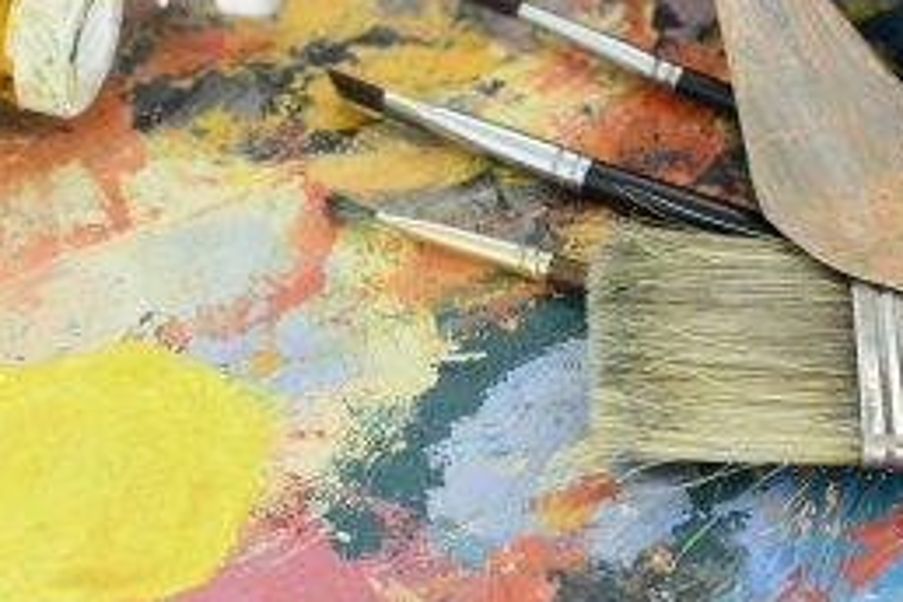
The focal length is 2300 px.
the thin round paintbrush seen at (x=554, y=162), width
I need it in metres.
0.006 meters.
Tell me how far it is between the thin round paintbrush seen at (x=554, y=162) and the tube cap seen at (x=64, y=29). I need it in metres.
0.075 meters.
